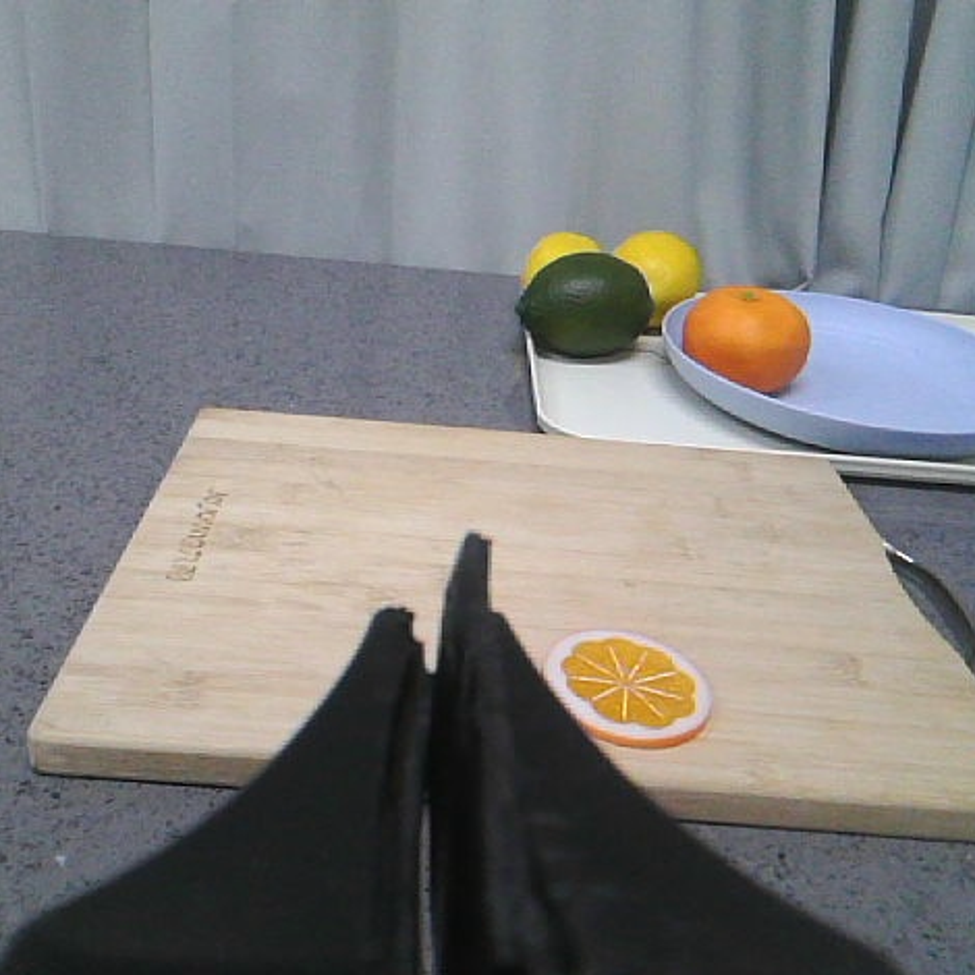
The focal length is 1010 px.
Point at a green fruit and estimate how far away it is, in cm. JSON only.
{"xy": [588, 305], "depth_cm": 63.8}
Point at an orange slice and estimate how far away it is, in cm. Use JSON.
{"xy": [635, 693], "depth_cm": 35.2}
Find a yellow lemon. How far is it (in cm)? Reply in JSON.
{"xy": [666, 258], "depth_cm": 70.7}
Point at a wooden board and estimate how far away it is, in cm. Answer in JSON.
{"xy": [289, 523], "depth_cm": 43.7}
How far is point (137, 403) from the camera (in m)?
0.566
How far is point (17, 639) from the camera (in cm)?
38.2
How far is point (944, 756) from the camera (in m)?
0.345
